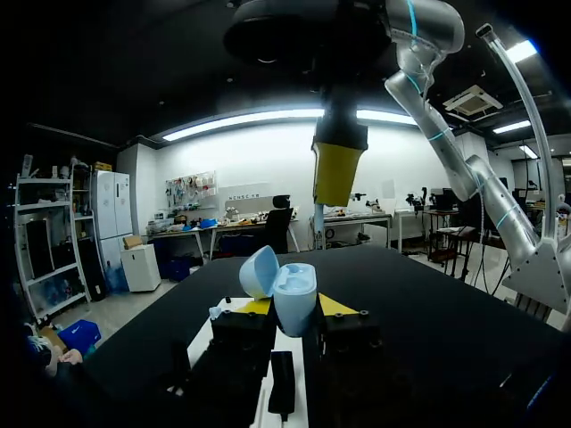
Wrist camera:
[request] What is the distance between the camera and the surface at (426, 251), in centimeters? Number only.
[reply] 285.8
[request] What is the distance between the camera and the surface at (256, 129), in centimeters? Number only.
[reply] 305.1
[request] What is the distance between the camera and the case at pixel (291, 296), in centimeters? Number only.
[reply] 8.7
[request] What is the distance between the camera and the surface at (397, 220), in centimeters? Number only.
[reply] 281.3
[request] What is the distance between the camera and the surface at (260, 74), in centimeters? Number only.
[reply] 229.7
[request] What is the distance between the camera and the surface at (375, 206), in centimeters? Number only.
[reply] 240.0
